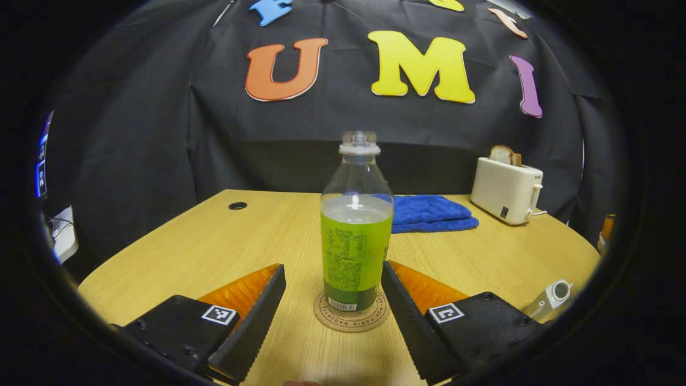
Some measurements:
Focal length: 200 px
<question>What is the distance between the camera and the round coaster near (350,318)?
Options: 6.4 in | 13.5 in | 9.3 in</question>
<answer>6.4 in</answer>
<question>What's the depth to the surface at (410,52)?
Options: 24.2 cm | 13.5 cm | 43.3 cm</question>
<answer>43.3 cm</answer>
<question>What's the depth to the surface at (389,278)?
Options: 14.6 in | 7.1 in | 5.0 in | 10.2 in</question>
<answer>5.0 in</answer>
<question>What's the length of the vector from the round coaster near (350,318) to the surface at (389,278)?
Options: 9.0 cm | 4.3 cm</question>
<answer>9.0 cm</answer>
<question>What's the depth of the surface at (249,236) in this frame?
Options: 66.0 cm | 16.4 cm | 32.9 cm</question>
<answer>32.9 cm</answer>
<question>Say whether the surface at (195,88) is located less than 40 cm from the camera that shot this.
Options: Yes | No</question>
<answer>No</answer>
